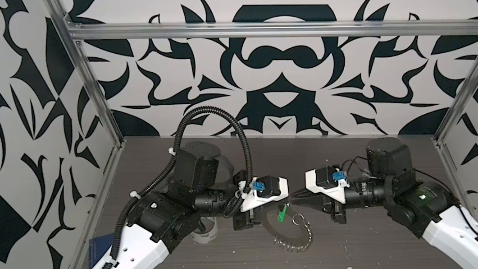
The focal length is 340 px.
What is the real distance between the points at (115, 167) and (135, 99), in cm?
24.5
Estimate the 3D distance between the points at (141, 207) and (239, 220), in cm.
17.6
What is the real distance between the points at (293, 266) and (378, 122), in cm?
63.1
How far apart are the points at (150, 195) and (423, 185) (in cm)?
43.6
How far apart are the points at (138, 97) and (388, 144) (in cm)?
87.5
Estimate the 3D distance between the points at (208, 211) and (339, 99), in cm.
74.7
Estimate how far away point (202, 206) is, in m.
0.56
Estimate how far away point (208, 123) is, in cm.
122.2
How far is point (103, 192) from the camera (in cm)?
113.5
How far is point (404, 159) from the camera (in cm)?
55.7
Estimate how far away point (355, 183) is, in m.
0.61
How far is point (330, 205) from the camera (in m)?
0.61
